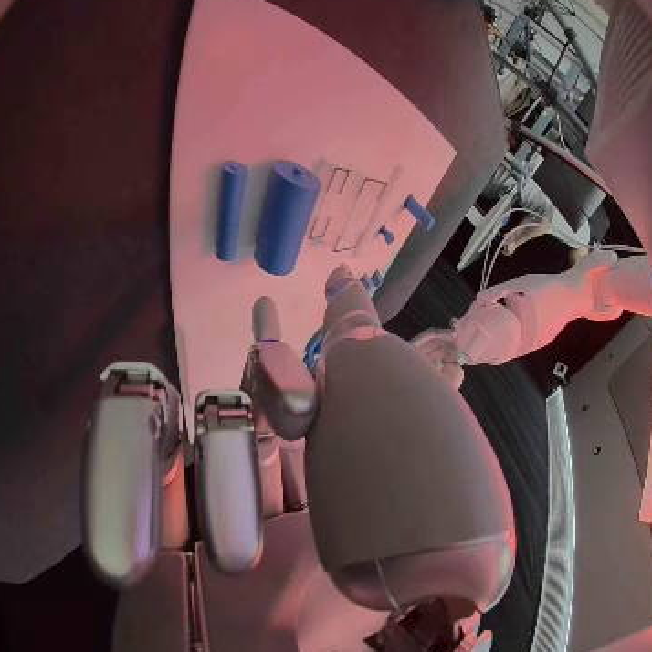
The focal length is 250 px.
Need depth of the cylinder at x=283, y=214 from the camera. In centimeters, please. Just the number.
14.7
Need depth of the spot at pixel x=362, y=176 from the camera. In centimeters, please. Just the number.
19.6
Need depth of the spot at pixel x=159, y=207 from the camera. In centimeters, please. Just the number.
11.2
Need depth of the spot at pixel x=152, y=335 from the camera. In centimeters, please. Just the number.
15.7
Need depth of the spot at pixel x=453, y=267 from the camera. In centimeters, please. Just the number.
236.2
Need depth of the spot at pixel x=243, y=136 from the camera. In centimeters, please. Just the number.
12.0
